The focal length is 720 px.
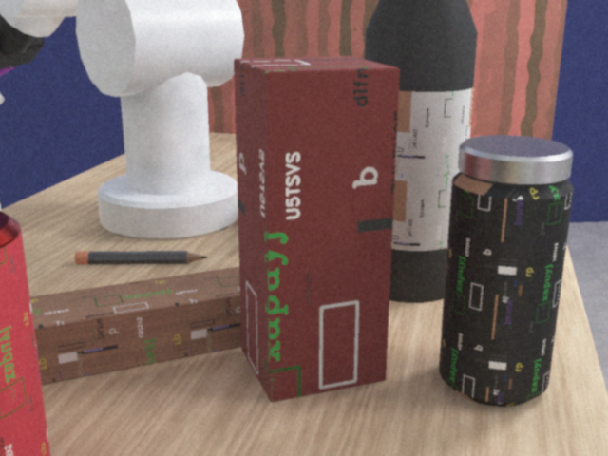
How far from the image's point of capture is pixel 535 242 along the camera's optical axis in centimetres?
35.2

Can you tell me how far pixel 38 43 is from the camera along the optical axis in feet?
3.181

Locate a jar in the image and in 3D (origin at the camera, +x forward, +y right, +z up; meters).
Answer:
(504,267), at (0.357, 0.100, -0.020)

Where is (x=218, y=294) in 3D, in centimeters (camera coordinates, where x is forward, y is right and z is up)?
(44.0, -5.2, -4.1)

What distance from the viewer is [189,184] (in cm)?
65.4

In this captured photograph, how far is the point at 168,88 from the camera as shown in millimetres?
619

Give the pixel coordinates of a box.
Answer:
(314, 219)

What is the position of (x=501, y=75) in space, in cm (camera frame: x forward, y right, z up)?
(96.4, 26.6, 20.6)

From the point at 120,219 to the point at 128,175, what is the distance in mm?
47

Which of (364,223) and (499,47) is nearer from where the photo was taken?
(364,223)

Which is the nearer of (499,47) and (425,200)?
(425,200)

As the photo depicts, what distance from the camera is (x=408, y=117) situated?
0.473 meters

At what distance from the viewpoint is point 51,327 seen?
1.320ft

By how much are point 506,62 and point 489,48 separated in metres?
0.029

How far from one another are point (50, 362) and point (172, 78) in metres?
0.293

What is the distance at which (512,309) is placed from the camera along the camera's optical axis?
14.28 inches

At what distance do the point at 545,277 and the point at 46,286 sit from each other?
1.191ft

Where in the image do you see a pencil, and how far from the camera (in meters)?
(136,257), 0.580 meters

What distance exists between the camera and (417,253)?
502mm
